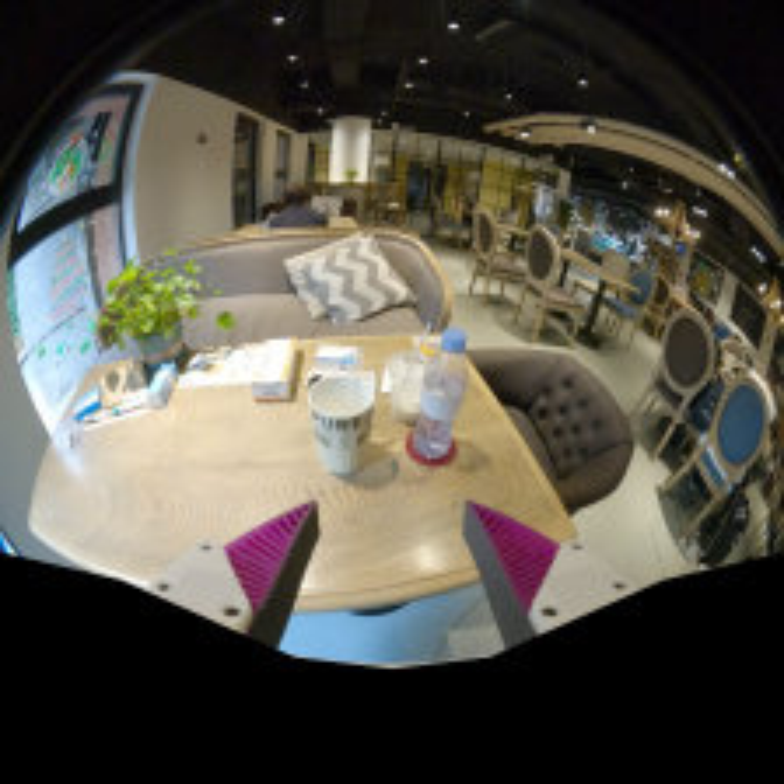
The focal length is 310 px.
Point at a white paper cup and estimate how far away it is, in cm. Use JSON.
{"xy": [334, 432], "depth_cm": 38.9}
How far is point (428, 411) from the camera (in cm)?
43.8
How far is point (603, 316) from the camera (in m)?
3.463
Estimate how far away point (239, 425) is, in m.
0.512
